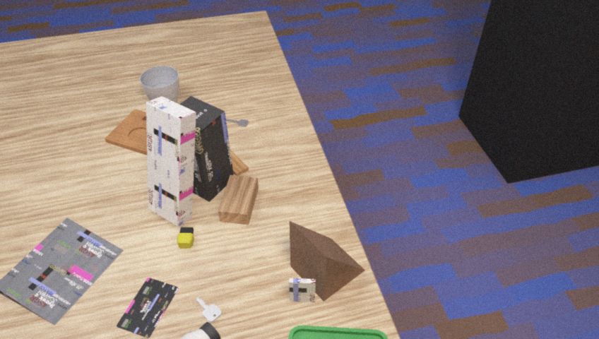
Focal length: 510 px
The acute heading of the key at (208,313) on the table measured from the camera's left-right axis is 45°.
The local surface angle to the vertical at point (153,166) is 15°.
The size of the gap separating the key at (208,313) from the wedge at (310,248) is 12.6 centimetres.
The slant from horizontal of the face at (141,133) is 1°.
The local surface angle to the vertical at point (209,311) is 89°.
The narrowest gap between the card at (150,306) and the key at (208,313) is 3.4 centimetres.
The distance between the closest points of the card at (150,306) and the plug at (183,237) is 6.2 centimetres.
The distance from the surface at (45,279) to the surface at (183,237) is 20.9 centimetres.
